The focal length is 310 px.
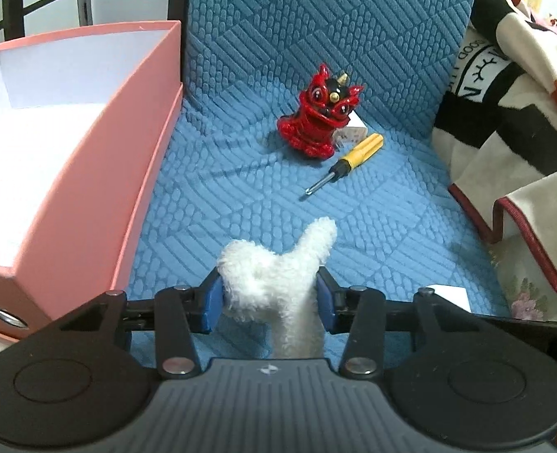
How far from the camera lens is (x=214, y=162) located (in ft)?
1.071

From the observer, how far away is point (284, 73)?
1.220ft

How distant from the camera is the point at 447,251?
0.290 metres

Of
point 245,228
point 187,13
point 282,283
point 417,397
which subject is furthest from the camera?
point 187,13

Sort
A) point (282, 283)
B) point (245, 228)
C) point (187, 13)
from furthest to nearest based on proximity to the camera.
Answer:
1. point (187, 13)
2. point (245, 228)
3. point (282, 283)

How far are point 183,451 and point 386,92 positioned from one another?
0.445m

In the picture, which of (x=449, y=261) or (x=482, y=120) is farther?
(x=482, y=120)

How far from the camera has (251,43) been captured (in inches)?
13.35

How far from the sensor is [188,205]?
28.3 cm

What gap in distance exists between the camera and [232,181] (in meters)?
0.309

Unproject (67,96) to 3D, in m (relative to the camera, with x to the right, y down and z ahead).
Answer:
(-0.311, -0.185, 0.350)

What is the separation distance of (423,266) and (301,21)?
311 millimetres

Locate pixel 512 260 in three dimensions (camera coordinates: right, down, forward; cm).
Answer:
(24.5, 4.2, 25.9)

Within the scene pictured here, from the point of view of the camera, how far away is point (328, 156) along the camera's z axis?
33.6 centimetres

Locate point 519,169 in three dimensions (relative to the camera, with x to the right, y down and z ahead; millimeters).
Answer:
(261, -55, 258)

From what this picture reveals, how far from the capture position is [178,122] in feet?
1.205

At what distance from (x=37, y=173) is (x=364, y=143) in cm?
39.9

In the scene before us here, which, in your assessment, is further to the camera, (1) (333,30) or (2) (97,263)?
(1) (333,30)

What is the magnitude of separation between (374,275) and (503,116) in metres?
0.250

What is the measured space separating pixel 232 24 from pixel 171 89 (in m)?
0.111

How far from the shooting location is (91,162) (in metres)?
0.142

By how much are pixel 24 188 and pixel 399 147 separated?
1.580 feet

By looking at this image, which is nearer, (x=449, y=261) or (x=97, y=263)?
(x=97, y=263)
